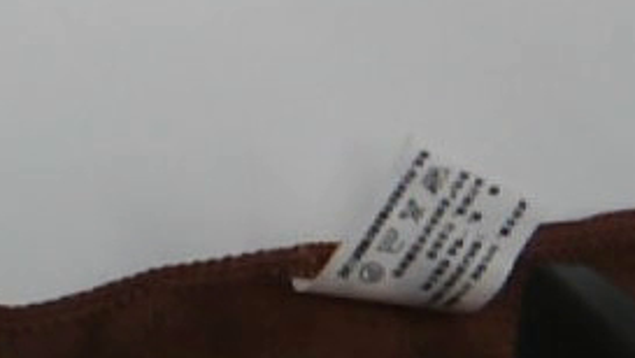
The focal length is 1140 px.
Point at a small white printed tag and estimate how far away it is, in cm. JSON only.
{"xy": [426, 235], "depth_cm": 19.0}
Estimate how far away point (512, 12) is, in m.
0.242
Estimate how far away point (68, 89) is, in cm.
22.1
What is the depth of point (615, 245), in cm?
20.4
